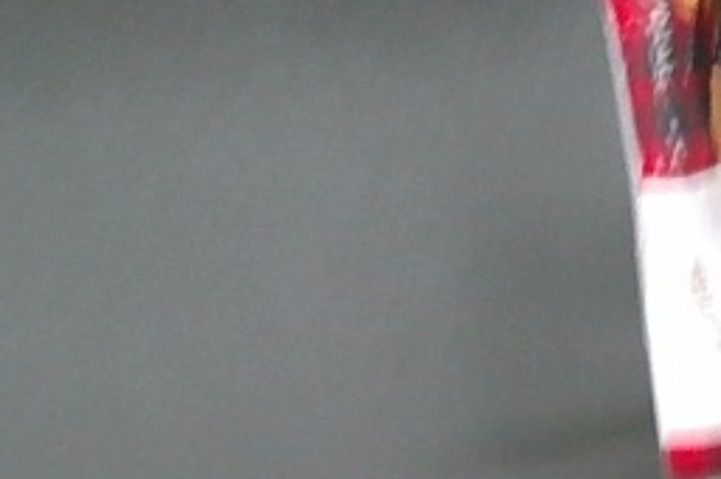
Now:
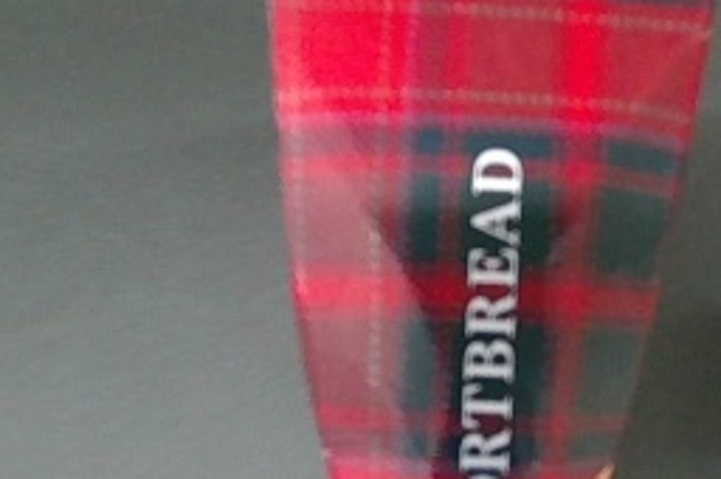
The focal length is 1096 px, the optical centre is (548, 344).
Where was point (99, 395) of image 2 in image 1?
[375, 60]
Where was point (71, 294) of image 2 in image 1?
out of view
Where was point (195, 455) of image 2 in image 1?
[438, 90]
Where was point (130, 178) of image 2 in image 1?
out of view
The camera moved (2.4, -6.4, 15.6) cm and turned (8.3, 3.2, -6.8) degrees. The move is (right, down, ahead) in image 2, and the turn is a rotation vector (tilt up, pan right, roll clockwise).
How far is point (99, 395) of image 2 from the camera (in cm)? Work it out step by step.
Match in image 1: (375, 60)
Lens distortion: small
Without the rotation = (375, 60) rotated by (-8.3, -3.2, 6.8) degrees = (342, 201)
Parallax in x = 342 − 99 = 243 px
Pixels from centre = 342 − 548 = -206 px
Depth = (focal length × move right − pixels from centre × move ahead) ÷ parallax = (1096 × 2.4 − (-206) × 15.6) ÷ 243 = (2630.4 − (-3213.6)) ÷ 243 = 5844 ÷ 243 = 24.0 cm
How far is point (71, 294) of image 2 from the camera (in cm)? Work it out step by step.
Match in image 1: out of view, so can't triangulate
Depth by eye ≈ 23.8 cm
